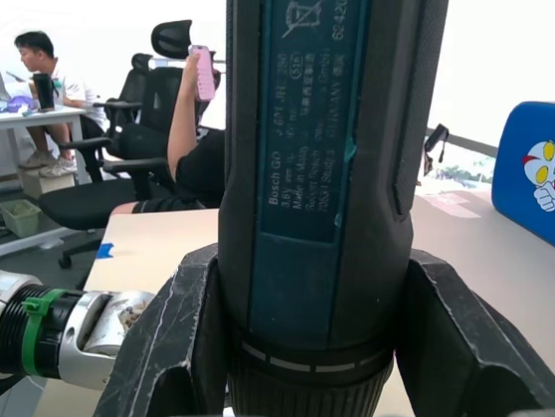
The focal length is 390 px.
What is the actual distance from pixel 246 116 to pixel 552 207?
61.1 cm

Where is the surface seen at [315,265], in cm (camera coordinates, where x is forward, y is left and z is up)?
(6.2, -0.6, -0.9)

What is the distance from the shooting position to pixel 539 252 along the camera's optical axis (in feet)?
1.696

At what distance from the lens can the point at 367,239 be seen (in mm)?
61

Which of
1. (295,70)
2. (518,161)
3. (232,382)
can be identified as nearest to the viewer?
(295,70)

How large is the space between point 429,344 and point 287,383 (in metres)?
0.026

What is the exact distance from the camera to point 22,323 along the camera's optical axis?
9.11 inches

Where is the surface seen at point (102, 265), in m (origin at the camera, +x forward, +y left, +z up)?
(0.460, 0.206, -0.067)

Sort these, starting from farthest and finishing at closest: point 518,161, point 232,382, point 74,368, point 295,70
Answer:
1. point 518,161
2. point 74,368
3. point 232,382
4. point 295,70

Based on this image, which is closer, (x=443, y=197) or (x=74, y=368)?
(x=74, y=368)

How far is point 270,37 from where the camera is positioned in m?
0.056

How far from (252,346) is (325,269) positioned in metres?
0.022

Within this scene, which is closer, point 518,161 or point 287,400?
point 287,400

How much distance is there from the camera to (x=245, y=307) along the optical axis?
2.71 inches

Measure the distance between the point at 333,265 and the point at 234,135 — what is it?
26mm

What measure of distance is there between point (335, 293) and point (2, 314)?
251 millimetres

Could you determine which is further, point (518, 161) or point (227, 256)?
point (518, 161)

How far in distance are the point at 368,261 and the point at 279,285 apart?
0.049 ft

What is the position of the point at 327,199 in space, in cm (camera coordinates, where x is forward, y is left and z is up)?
(5.9, -0.8, 0.1)

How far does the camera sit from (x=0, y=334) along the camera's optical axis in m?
0.229

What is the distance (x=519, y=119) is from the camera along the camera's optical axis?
0.604 metres

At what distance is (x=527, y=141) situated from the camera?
1.917 feet

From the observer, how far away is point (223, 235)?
2.70 inches
